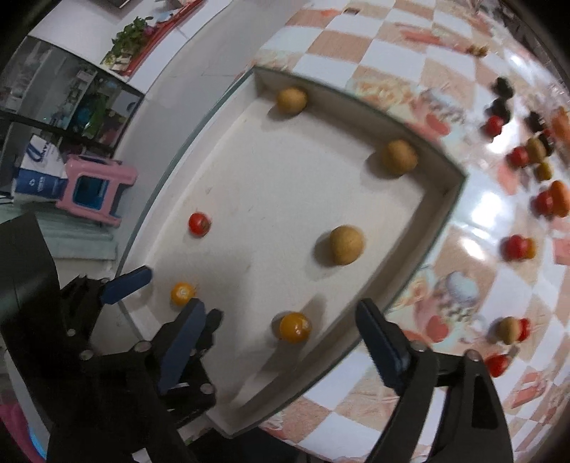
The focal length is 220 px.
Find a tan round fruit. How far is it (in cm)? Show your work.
Location: (347, 240)
Edge pixels: (344, 225), (350, 263)
Size in pixels = sqrt((350 - 344)^2 + (263 - 225)^2) = 38 px
Physical size ≈ 2.5 cm
Depth = focal length * physical size / size in pixels = 220 * 2.5 / 38 = 14.5 cm
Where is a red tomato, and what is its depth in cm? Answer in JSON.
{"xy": [198, 222], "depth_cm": 18.0}
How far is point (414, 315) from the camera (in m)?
0.142
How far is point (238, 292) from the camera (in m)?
0.181
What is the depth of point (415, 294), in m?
0.143
